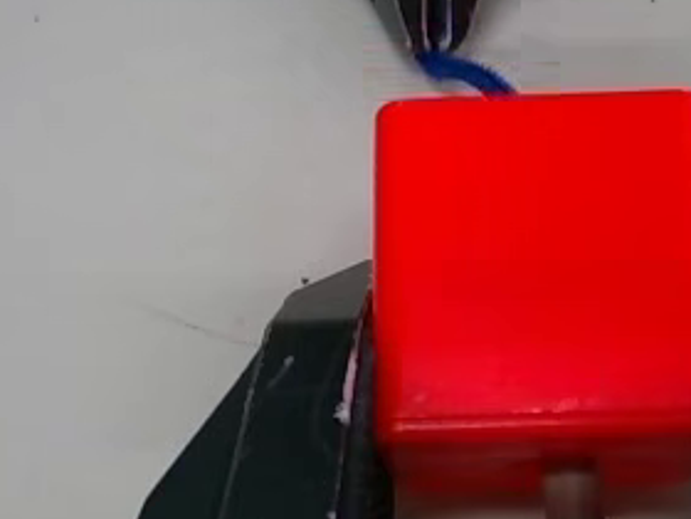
The segment joining the red block near <554, 255> and the spot at pixel <383, 58> has a length of 5 cm.
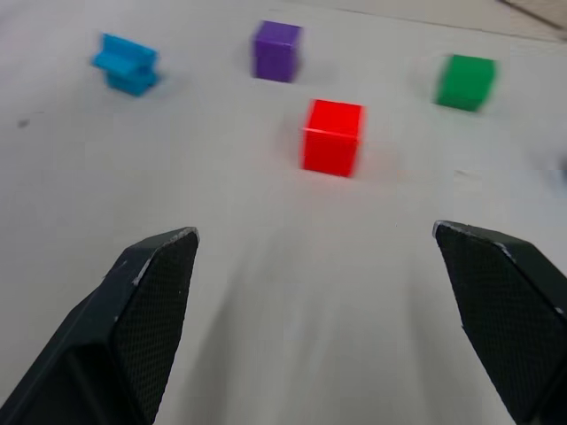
The segment joining the spot at pixel <149, 367> and the spot at pixel <115, 80> has a length of 22 cm.
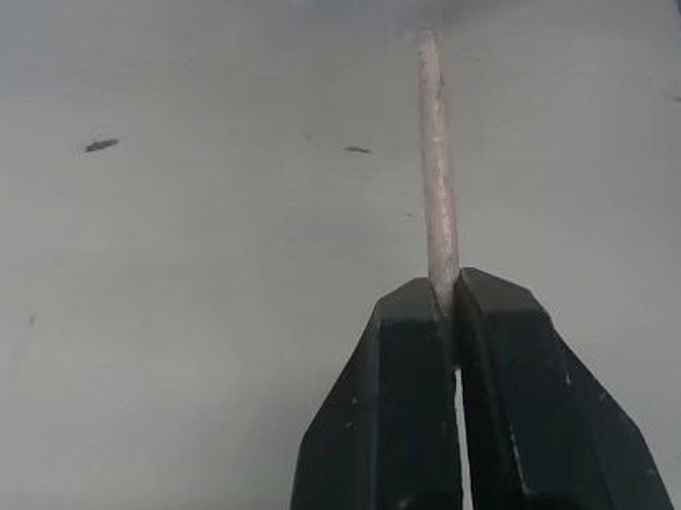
The segment joining the spot at pixel <516, 361> and the spot at pixel <478, 64> has a length of 13 cm.
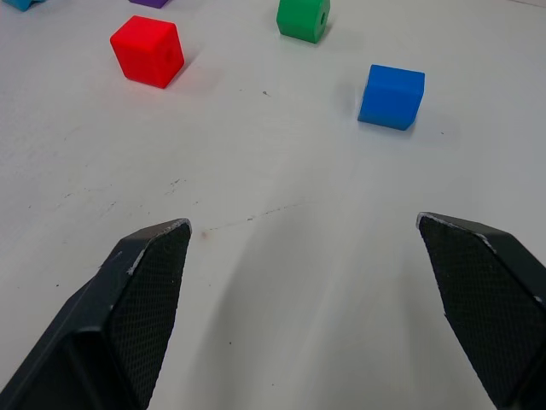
The segment joining the spot at pixel <294, 278> and the blue cube near <392, 95> has a length of 11 cm.
